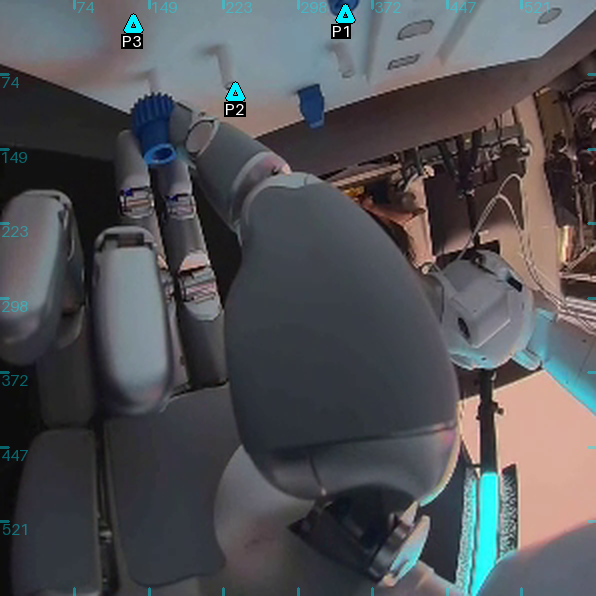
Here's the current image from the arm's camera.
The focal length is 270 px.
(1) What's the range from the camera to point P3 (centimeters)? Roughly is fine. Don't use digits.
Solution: seven centimetres
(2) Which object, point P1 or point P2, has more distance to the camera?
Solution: point P2
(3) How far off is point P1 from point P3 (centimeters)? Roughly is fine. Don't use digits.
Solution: nine centimetres
